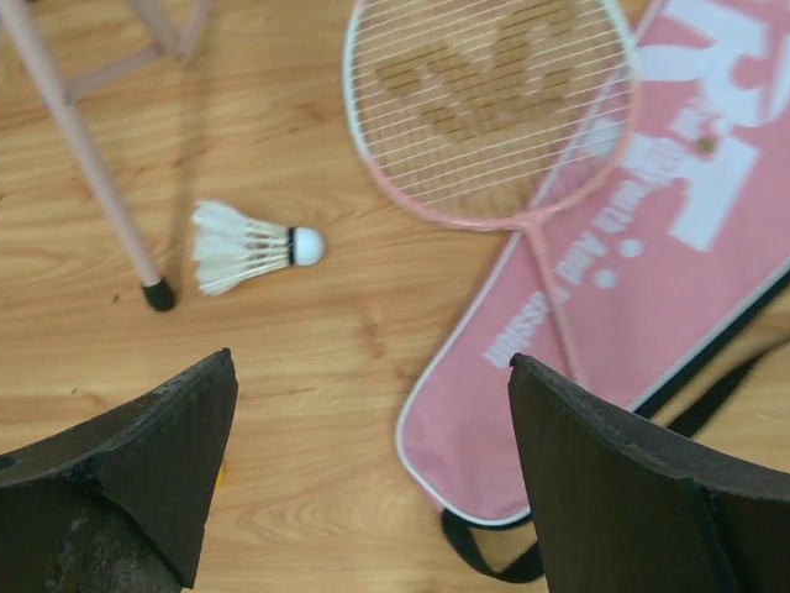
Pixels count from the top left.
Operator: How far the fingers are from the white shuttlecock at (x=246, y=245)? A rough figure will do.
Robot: The fingertips are 23 centimetres from the white shuttlecock at (x=246, y=245).
